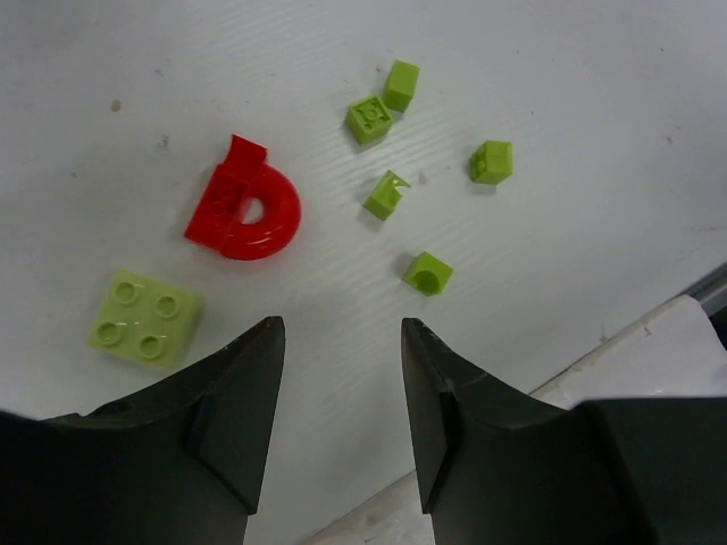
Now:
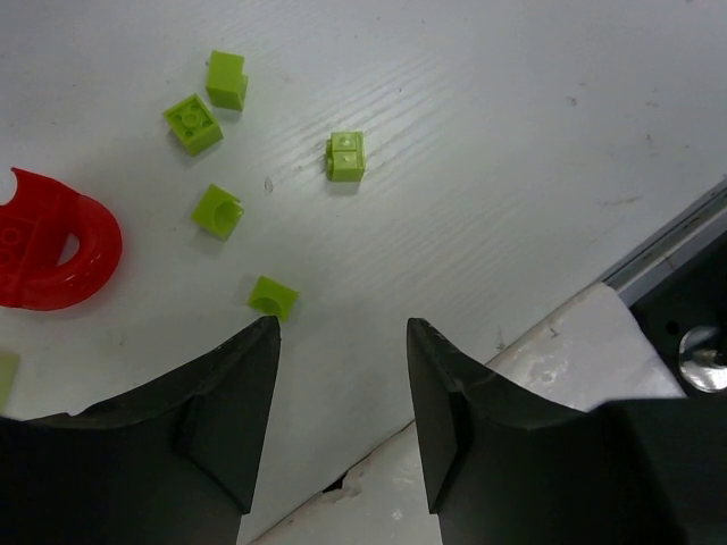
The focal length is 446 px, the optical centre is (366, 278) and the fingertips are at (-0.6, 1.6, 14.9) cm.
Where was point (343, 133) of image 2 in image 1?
[496, 142]
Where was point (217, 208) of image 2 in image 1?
[391, 191]
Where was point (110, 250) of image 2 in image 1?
[290, 217]
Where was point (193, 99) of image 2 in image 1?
[374, 97]
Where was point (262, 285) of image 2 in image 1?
[425, 260]
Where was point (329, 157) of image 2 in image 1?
[481, 160]
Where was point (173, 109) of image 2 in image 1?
[357, 103]
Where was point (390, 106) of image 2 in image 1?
[524, 125]
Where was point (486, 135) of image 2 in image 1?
[599, 160]
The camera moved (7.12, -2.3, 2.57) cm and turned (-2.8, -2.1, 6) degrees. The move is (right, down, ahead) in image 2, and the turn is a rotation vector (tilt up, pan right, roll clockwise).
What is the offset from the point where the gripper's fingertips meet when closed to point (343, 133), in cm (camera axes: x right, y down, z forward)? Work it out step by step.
Match in image 1: (496, 142)
Lens distortion: small
Without the rotation = (496, 142) rotated by (2.8, 2.1, -6) degrees = (500, 102)
Shift in x = 500 - 343 = 157 px
Pixels from centre = 500 - 366 = 134 px
Depth = (focal length · move right - pixels from centre · move ahead) / shift = (446 · 7.12 - 134 · 2.57) / 157 = (3175.52 - 344.38) / 157 = 2831.14 / 157 = 18.0 cm
Right of the camera = (x - centre x) · depth / focal length = (343 - 366) · 18.0 / 446 = -0.9 cm
Down from the camera = (y - centre y) · depth / focal length = (133 - 278) · 18.0 / 446 = -5.9 cm
From the fingertips = (right, down, depth) - fingertips = (-0.9, -5.9, 18.0) - (-0.6, 1.6, 14.9) = (-0.3, -7.5, 3.1) cm
Between the fingers? no
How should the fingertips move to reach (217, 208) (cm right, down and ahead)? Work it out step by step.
Match in image 1: (391, 191)
Lens distortion: small
Without the rotation = (391, 191) rotated by (2.8, 2.1, -6) degrees = (397, 165)
Shift in x = 397 - 217 = 180 px
Pixels from centre = 397 - 366 = 31 px
Depth = (focal length · move right - pixels from centre · move ahead) / shift = (446 · 7.12 - 31 · 2.57) / 180 = (3175.52 - 79.67) / 180 = 3095.85 / 180 = 17.2 cm
Right of the camera = (x - centre x) · depth / focal length = (217 - 366) · 17.2 / 446 = -5.7 cm
Down from the camera = (y - centre y) · depth / focal length = (208 - 278) · 17.2 / 446 = -2.7 cm
From the fingertips = (right, down, depth) - fingertips = (-5.7, -2.7, 17.2) - (-0.6, 1.6, 14.9) = (-5.1, -4.3, 2.3) cm
Between the fingers? no
